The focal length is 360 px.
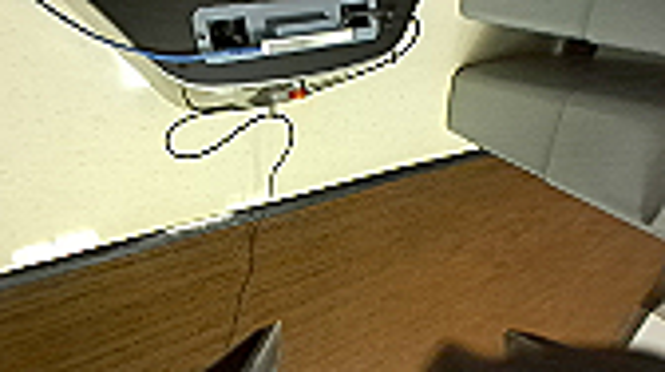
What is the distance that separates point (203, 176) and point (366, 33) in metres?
0.532

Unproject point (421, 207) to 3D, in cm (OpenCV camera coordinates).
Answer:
(30.7, 7.4, 123.8)

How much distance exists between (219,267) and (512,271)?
147.3 cm

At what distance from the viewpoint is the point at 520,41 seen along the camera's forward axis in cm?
111.7

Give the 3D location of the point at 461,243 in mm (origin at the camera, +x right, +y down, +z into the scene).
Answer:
(519, 231, 1448)

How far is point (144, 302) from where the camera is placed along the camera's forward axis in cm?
85.5

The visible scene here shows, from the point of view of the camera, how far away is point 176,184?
80.4 cm

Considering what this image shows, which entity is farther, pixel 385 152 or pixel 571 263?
pixel 571 263

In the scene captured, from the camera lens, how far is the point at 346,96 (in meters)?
0.901

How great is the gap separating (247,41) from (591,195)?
0.779 m

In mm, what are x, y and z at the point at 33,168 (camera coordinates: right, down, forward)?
(-559, -34, 671)

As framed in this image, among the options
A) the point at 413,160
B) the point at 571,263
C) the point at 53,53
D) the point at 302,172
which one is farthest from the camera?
the point at 571,263

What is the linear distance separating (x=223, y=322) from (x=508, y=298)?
1536 mm

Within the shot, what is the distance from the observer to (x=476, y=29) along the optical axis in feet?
3.334

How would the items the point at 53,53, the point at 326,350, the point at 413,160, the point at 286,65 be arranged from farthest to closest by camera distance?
the point at 326,350
the point at 413,160
the point at 53,53
the point at 286,65

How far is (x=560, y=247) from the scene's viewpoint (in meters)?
1.933

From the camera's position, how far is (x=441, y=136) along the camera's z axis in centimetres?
114.2

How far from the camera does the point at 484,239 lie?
1.525m

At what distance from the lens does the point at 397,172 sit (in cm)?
111.8

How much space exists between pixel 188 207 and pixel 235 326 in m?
0.412

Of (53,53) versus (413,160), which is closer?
(53,53)

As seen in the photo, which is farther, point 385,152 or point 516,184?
point 516,184

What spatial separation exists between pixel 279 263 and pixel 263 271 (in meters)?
0.049
